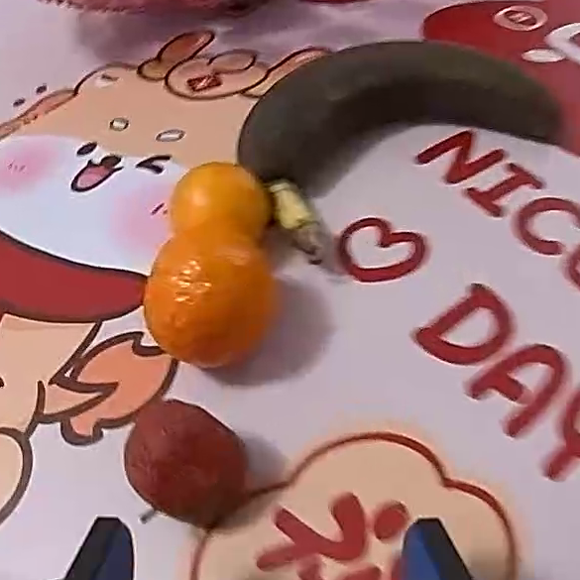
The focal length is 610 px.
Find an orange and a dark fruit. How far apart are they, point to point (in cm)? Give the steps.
Orange: pixel (212, 287), depth: about 15.9 cm
Dark fruit: pixel (184, 461), depth: about 14.7 cm
Offset in the image plane: about 4.5 cm
Depth offset = 15.9 - 14.7 = 1.2 cm
Straight-line distance = sqrt(offset in the image plane^2 + depth offset^2) = sqrt(4.5^2 + 1.2^2) = 4.7 cm
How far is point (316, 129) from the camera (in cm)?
20.6
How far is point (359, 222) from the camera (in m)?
0.206
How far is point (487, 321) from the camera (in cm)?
17.8
